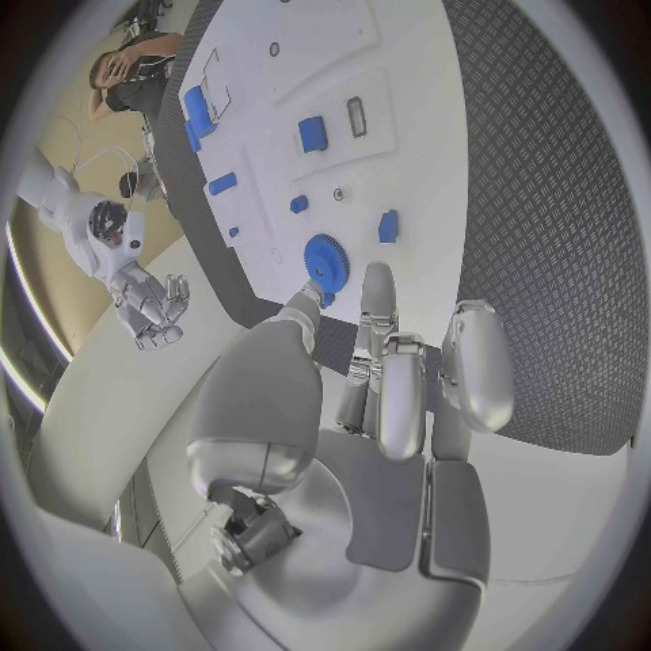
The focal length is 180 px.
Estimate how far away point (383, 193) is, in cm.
13.6
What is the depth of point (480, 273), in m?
0.126
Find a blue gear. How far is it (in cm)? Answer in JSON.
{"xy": [326, 261], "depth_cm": 19.6}
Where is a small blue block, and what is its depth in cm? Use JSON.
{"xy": [227, 182], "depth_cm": 19.1}
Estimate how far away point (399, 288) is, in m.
0.183
